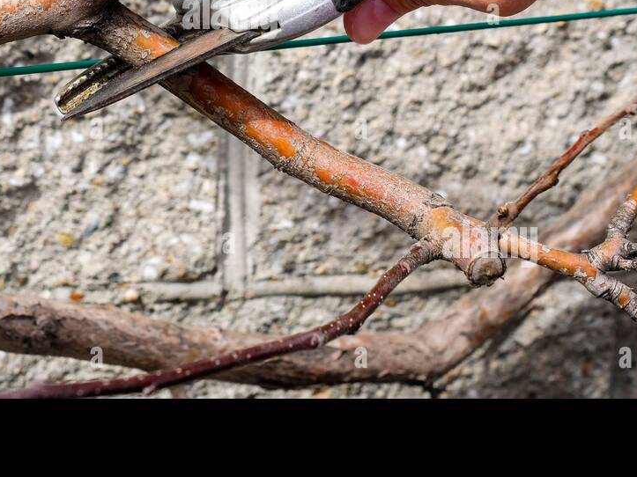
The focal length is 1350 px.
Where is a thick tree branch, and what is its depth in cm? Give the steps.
Position in the image: (306, 149)
Edge pixels: (96, 21), (501, 268)
Size in pixels = √((501 − 96)² + (268 − 21)²) = 474 px
Physical size ≈ 15.2 cm
Distance = focal length × physical size / size in pixels = 1350 × 15.2 / 474 = 43.3 cm
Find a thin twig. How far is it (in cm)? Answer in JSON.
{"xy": [241, 355], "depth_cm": 45.9}
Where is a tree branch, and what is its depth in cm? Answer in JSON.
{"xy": [591, 135], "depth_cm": 49.6}
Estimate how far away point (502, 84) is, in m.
0.619
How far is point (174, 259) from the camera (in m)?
0.593
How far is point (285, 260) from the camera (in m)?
0.611
